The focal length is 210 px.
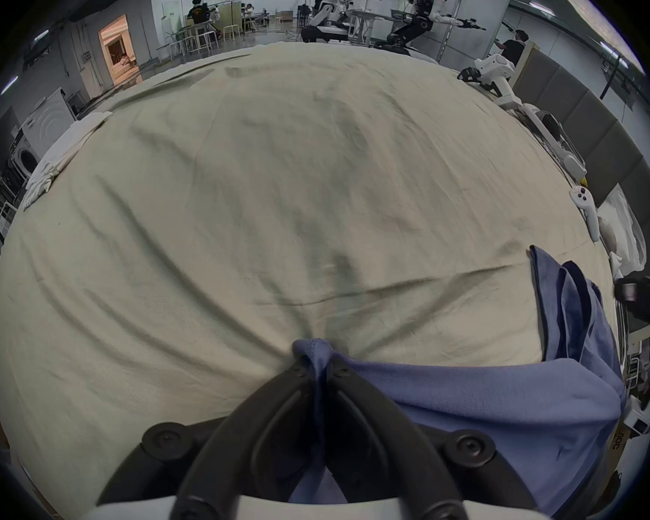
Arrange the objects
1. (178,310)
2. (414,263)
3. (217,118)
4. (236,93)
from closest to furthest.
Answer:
1. (178,310)
2. (414,263)
3. (217,118)
4. (236,93)

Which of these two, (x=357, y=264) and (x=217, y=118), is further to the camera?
(x=217, y=118)

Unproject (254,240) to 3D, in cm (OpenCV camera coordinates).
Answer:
(-4.1, -1.2, 11.9)

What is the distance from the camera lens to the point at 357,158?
14.5 centimetres

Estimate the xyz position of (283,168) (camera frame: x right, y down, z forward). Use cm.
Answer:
(-2.8, -6.3, 13.4)

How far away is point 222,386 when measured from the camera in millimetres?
96

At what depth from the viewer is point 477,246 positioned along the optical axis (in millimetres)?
138

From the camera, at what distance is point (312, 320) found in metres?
0.11

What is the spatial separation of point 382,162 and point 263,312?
0.440 ft

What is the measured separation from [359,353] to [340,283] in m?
0.04

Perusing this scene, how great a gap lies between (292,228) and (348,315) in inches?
2.36

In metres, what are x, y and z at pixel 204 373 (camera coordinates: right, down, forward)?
(-0.068, 0.063, 0.095)

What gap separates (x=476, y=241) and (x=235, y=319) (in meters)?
0.18

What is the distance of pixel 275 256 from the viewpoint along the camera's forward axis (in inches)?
4.66

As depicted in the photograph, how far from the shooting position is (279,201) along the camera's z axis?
0.13m

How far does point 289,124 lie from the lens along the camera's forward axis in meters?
0.16

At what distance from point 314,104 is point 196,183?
5.67 inches

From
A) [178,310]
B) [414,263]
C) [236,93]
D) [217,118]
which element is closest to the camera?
[178,310]

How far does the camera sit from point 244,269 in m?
0.12

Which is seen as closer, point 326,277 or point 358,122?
point 326,277

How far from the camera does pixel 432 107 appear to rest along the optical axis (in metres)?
0.22

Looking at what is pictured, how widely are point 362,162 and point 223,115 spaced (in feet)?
0.49
